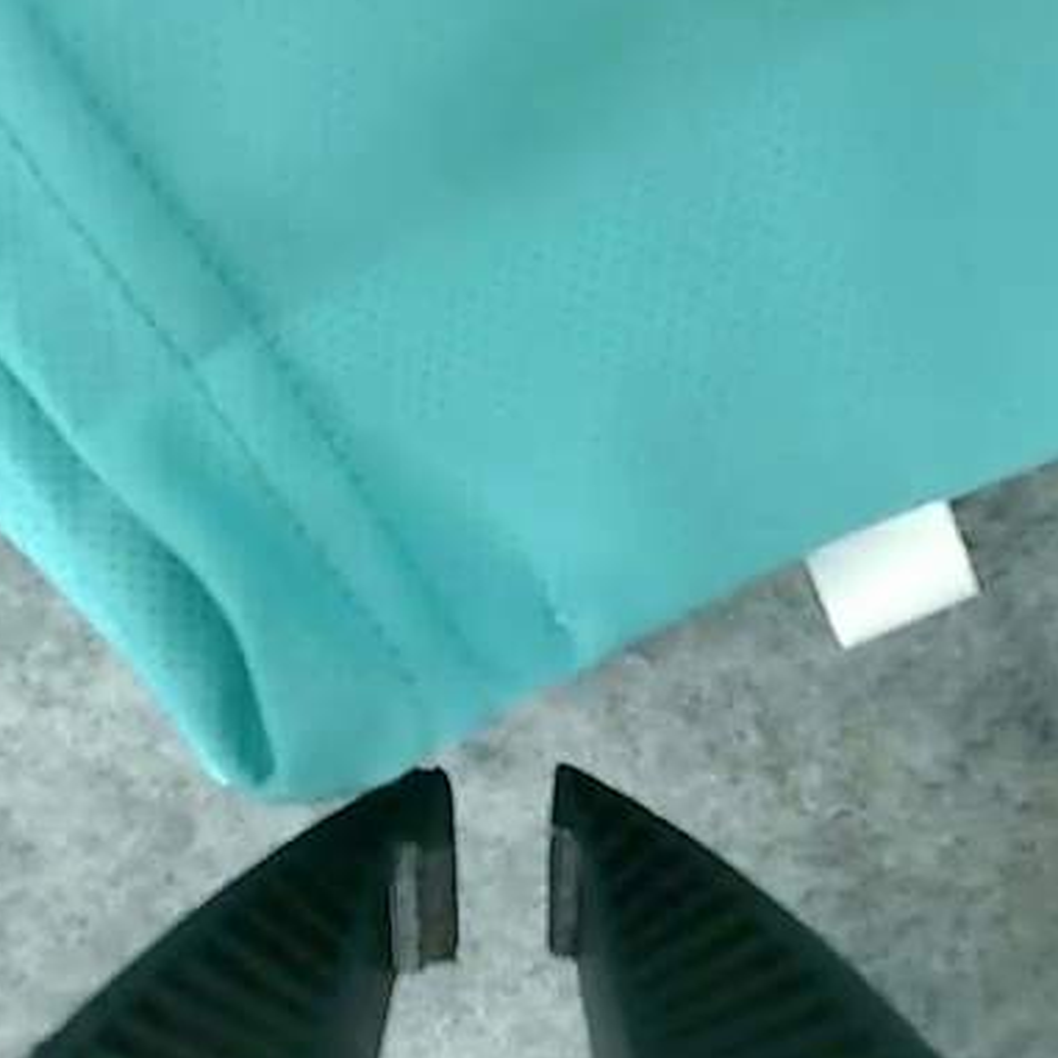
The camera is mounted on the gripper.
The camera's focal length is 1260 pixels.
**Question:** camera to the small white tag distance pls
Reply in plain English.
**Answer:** Seen from the camera, the small white tag lies at a depth of 12.6 centimetres.

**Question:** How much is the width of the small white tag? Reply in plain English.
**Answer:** Side to side, the width of the small white tag is about 1.5 centimetres.

